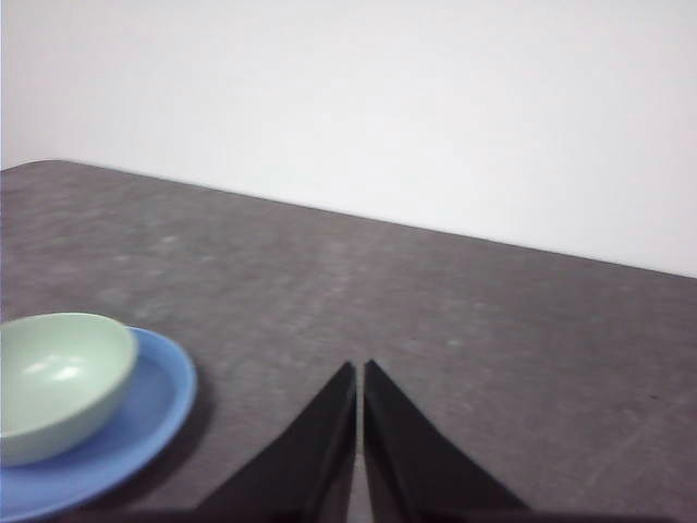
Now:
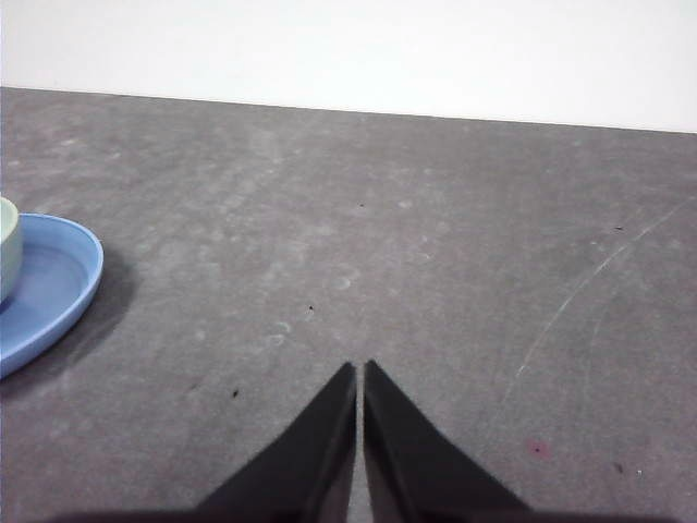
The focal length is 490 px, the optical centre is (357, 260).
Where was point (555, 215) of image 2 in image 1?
[596, 374]
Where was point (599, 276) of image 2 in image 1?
[630, 453]
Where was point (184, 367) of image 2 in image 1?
hidden
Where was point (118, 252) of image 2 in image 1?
[202, 368]
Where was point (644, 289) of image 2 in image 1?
[670, 474]
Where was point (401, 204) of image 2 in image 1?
[451, 342]
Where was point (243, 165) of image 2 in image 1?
[313, 280]
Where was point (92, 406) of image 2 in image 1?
out of view
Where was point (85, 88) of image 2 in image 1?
[185, 181]
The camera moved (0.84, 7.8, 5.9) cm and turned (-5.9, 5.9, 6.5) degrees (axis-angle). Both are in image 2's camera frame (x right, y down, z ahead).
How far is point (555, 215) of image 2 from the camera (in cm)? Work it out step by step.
Match in image 1: (596, 374)
Lens distortion: small
Without the rotation = (596, 374) rotated by (5.9, -5.9, -6.5) degrees = (541, 295)
Disparity in y = 295 - 215 = 80 px
Pixels from centre = 295 - 260 = 35 px
Depth = (focal length * move down - pixels from centre * move ahead) / disparity = (490 * 7.8 - 35 * 5.9) / 80 = (3822 - 206.5) / 80 = 3615.5 / 80 = 45.2 cm
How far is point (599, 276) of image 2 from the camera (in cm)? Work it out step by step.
Match in image 1: (630, 453)
Lens distortion: small
Without the rotation = (630, 453) rotated by (5.9, -5.9, -6.5) degrees = (576, 362)
Disparity in y = 362 - 276 = 86 px
Pixels from centre = 362 - 260 = 102 px
Depth = (focal length * move down - pixels from centre * move ahead) / disparity = (490 * 7.8 - 102 * 5.9) / 86 = (3822 - 601.8) / 86 = 3220.2 / 86 = 37.4 cm
